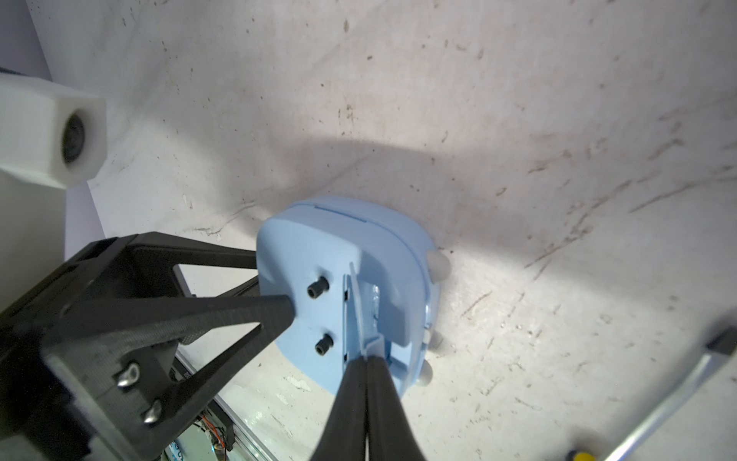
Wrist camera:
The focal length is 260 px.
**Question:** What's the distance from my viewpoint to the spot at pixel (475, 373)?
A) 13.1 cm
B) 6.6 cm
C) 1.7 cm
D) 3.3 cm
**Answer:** A

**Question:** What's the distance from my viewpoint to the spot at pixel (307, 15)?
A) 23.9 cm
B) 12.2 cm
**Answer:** B

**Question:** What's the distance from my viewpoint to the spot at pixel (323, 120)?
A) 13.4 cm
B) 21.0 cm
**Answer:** A

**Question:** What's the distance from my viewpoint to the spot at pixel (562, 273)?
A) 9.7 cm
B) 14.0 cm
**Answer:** A

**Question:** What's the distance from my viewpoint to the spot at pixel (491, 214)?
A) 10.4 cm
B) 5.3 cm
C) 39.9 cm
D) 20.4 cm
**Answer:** A

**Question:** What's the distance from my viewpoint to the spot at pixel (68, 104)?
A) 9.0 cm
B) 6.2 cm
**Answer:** A

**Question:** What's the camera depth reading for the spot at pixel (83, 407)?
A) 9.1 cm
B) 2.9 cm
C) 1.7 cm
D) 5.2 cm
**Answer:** A

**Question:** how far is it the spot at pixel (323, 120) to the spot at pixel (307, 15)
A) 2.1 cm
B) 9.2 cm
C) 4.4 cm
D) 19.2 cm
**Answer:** C

